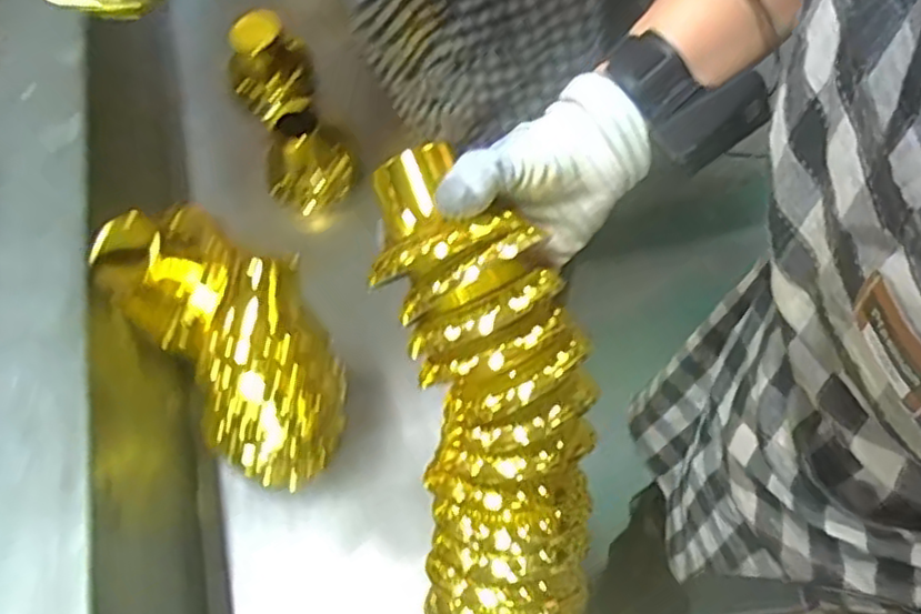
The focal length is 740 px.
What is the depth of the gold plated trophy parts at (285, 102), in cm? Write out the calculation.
Edge pixels: (239, 17), (332, 213)
Real size ≈ 23.4 cm
Size in pixels = √((332 − 239)² + (213 − 17)²) = 217 px
Depth = focal length × real size / size in pixels = 740 × 23.4 / 217 = 79.8 cm
